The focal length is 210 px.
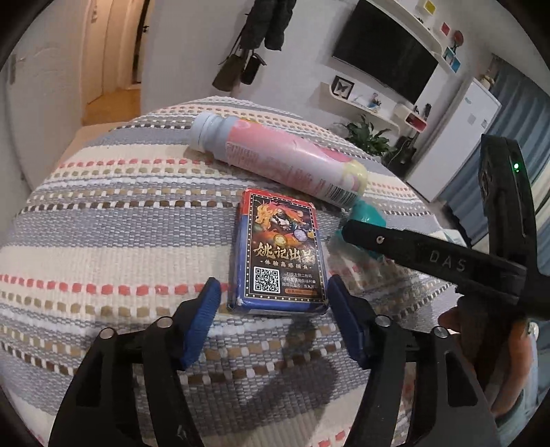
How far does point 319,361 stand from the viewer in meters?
0.115

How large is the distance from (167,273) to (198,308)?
0.159 feet

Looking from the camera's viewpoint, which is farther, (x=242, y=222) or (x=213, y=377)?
(x=242, y=222)

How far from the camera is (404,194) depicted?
0.310 m

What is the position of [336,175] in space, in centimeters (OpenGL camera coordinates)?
(5.2, 4.4, -17.1)

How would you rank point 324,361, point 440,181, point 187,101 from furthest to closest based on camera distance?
point 440,181, point 187,101, point 324,361

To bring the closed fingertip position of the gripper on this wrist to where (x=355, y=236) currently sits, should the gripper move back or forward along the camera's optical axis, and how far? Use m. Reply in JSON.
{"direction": "forward", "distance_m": 0.026}

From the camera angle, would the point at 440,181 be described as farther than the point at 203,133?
Yes

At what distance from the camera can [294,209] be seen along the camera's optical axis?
0.523 ft

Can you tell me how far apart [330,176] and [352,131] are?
1.816 m

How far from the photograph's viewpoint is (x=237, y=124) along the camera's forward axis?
0.166 meters

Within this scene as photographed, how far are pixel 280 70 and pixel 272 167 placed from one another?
5.169 feet

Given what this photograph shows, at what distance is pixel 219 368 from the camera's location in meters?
0.096

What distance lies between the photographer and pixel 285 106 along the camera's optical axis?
1.545 metres

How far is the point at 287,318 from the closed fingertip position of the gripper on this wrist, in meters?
0.026

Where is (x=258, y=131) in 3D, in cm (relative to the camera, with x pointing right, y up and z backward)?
(-1.3, 8.2, -16.7)

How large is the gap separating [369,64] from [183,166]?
186.9 centimetres

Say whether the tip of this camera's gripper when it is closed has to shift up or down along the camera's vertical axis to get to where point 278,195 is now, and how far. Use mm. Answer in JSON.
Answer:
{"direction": "up", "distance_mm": 59}

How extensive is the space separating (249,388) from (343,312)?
0.225ft

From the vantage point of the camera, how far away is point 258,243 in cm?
13.2

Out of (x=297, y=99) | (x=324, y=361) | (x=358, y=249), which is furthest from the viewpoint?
(x=297, y=99)

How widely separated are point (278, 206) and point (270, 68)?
5.228 ft

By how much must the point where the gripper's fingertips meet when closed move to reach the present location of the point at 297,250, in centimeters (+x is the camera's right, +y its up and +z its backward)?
(1.6, 2.0, -0.8)

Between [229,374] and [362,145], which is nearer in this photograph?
[229,374]

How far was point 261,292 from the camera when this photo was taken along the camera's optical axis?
4.46 inches

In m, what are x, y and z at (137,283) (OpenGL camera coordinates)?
(-0.085, -0.035, -0.108)

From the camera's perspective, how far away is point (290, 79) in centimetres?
135.1
